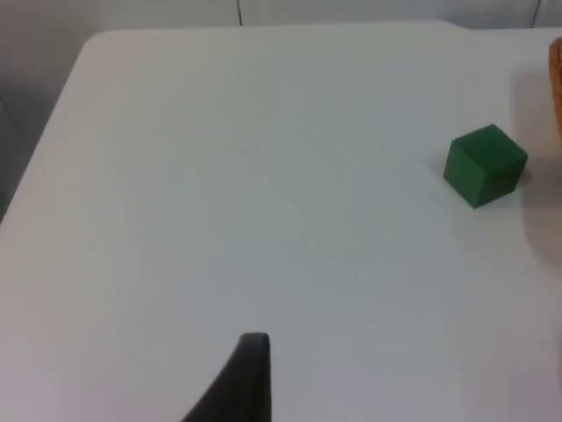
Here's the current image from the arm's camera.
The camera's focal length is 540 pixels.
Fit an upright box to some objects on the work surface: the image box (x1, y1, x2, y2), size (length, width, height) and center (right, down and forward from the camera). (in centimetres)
- green cube: [444, 125, 528, 208]; [5.2, 5.1, 5.0]; [19.1, -3.8, 51.5] cm

